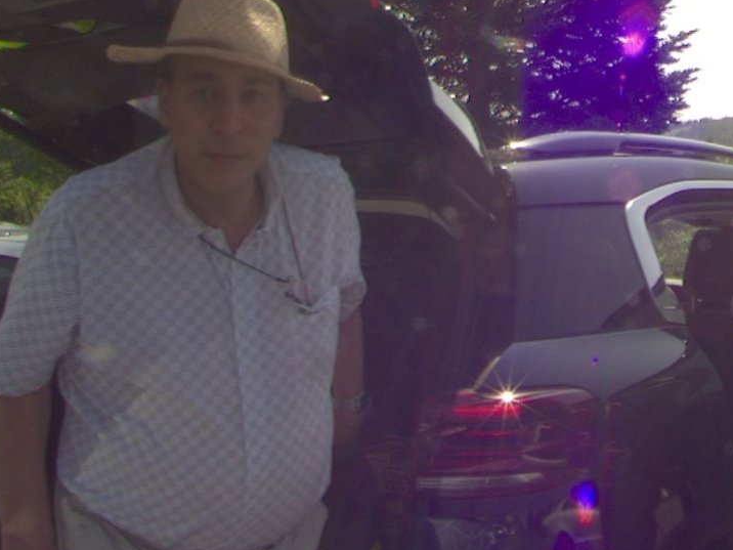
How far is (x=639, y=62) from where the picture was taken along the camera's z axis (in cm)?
1230

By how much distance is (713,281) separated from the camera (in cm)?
321

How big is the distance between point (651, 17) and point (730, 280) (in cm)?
980

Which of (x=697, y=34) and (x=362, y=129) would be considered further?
(x=697, y=34)

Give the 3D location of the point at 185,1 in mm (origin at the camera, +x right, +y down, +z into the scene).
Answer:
(-240, -363, 1454)

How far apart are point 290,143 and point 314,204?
0.10m

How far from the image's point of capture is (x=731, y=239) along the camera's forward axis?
3168mm

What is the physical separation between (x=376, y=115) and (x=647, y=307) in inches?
34.4

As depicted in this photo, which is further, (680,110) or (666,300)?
(680,110)

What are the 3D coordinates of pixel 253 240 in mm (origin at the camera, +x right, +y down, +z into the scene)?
(-171, -54, 1690)

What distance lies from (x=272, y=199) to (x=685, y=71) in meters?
13.0

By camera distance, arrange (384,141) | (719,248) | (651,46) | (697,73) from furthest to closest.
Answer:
1. (697,73)
2. (651,46)
3. (719,248)
4. (384,141)

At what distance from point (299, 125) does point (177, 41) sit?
392 mm

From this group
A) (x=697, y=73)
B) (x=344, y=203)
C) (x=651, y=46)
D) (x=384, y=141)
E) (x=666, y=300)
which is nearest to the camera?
(x=344, y=203)

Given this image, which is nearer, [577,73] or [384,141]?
[384,141]

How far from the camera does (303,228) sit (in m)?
1.57

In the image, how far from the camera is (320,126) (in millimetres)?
1755

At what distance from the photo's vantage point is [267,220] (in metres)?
1.51

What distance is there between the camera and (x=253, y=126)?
1.73 m

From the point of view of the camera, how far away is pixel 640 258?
231 centimetres

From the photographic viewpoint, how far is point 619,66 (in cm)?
1206

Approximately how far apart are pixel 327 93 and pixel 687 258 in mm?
1897

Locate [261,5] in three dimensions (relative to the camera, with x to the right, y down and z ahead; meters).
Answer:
(-0.14, -0.36, 1.46)
